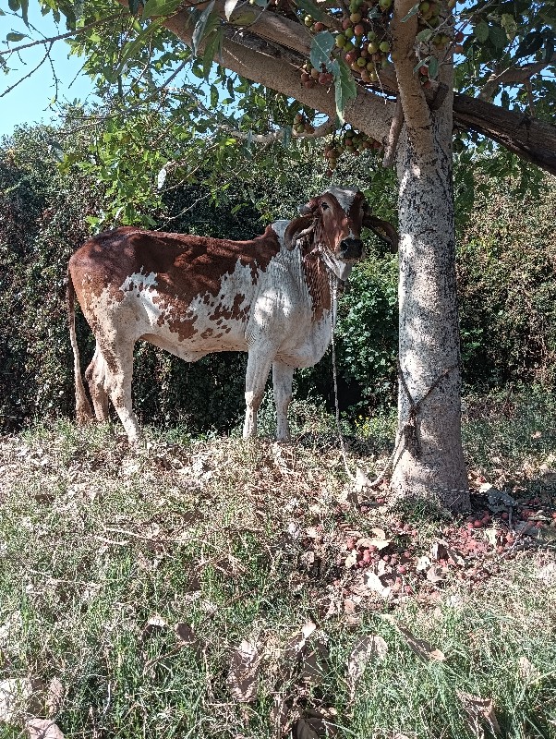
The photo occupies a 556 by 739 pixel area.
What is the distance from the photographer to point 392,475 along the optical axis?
446 centimetres

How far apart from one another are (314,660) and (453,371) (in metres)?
2.22

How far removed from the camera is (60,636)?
2.66 m

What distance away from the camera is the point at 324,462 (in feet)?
15.8

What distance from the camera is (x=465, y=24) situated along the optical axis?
11.9ft

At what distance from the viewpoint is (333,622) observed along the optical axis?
3.08m

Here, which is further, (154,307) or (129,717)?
(154,307)

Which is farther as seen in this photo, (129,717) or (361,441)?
(361,441)

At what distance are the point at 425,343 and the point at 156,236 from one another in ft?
8.40

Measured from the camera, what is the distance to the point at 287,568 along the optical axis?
3453mm

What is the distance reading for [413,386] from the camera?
14.3 feet

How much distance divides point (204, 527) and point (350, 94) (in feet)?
7.21

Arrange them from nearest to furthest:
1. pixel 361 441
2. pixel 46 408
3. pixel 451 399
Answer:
pixel 451 399 → pixel 361 441 → pixel 46 408

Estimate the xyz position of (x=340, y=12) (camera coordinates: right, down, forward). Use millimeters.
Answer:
(426, -2437, 4809)

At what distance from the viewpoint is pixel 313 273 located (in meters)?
5.49

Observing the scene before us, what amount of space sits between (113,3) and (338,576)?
3941 millimetres

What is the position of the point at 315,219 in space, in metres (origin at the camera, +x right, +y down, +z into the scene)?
(0.28, -1.12, 5.27)

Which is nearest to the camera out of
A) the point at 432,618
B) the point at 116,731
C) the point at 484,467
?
the point at 116,731

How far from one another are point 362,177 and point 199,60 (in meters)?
6.85

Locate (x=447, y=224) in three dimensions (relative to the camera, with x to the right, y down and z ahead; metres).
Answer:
(1.05, -0.89, 4.35)

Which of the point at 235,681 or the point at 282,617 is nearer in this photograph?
the point at 235,681

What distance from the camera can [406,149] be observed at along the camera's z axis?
438 centimetres

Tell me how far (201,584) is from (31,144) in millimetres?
7168
